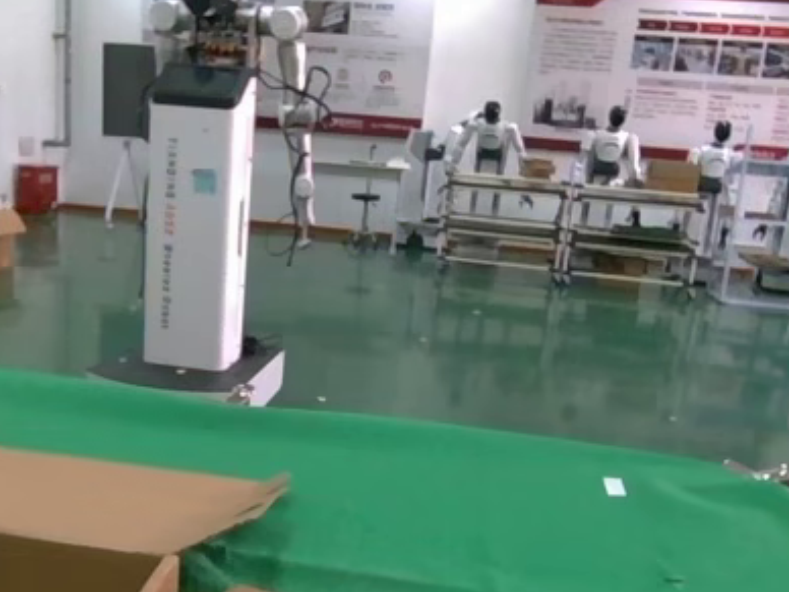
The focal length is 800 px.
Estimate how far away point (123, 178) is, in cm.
704.2
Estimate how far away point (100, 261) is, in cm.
565.5
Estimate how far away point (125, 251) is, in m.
6.05
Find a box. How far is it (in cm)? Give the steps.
Pixel: (668, 175)
Edge pixels: (647, 173), (697, 179)
Apparent size = √((697 - 647)² + (179 - 173)²) = 50 px
Physical size ≈ 37.5 cm
Distance from the camera = focal length · physical size / apparent size = 800 · 37.5 / 50 = 600.0 cm
